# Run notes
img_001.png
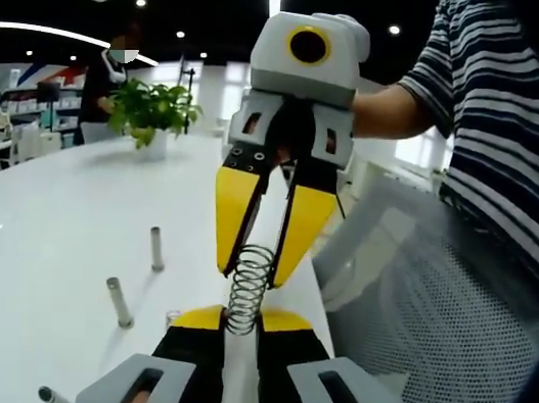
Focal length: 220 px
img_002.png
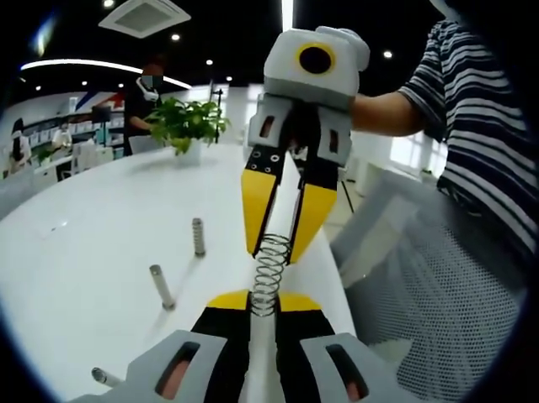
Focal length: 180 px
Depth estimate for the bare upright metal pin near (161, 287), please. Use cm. around 13.2 centimeters
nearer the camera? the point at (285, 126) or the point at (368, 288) the point at (285, 126)
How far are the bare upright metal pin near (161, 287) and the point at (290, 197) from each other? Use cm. around 41.5 centimeters
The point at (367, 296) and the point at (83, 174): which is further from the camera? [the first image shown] the point at (83, 174)
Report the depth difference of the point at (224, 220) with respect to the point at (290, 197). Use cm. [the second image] around -16.1 centimeters
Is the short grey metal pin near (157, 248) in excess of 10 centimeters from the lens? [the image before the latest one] yes
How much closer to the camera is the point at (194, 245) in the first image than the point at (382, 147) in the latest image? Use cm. 283.7 centimeters
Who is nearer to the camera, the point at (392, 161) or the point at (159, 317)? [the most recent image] the point at (159, 317)
